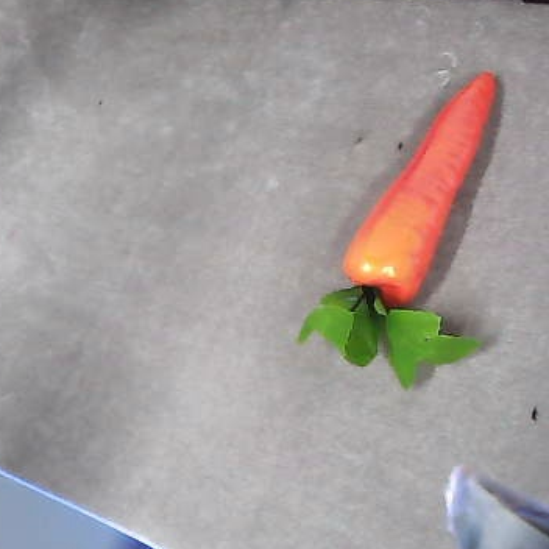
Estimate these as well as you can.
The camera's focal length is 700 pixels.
forward gripper travel left to the carrot near (390,253) (cm): 22.1
the carrot near (390,253) sideways distance from gripper (cm; positive means right): +8.7
